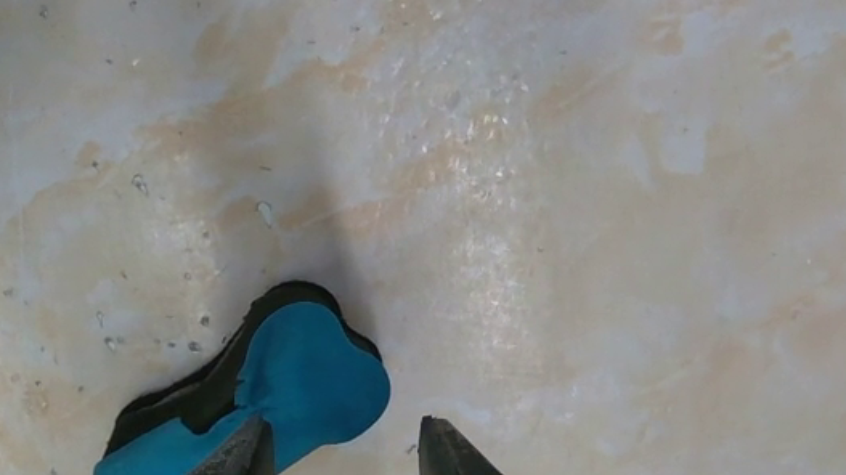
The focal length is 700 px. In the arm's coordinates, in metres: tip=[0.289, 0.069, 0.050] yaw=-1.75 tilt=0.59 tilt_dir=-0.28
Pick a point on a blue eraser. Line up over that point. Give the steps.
Blue eraser: at (309, 379)
Going straight down, the gripper lands at: (346, 393)
Gap right in the picture ≈ -0.009 m
Gap up in the picture ≈ 0.003 m
Picture right, in the arm's axes = (cos(yaw), sin(yaw)) = (cos(-1.75), sin(-1.75)) = (-0.178, -0.984)
Picture up, in the arm's axes = (-sin(yaw), cos(yaw)) = (0.984, -0.178)
Move = gap right × picture right + gap up × picture up = -0.009 × (-0.178, -0.984) + 0.003 × (0.984, -0.178) = (0.005, 0.008) m
Target = tip + move = (0.289, 0.069) + (0.005, 0.008) = (0.294, 0.077) m
Length of the move = √(0.005² + 0.008²) = 0.009 m
Already lined up (within 0.02 m)? 0.009 < 0.02, so yes
